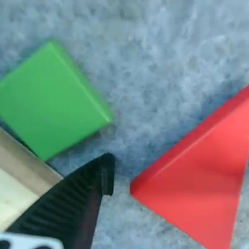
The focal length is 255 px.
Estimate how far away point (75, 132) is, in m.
0.097
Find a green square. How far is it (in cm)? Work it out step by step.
Location: (48, 99)
Edge pixels: (17, 66), (77, 142)
Size in the image = √((77 - 17)² + (142 - 66)²) = 97 px
True size ≈ 3.4 cm
Distance from the camera = focal length · true size / size in the image = 255 · 3.4 / 97 = 8.9 cm
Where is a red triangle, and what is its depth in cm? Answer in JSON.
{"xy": [201, 181], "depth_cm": 10.7}
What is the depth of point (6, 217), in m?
0.129
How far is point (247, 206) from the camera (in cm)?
12.8
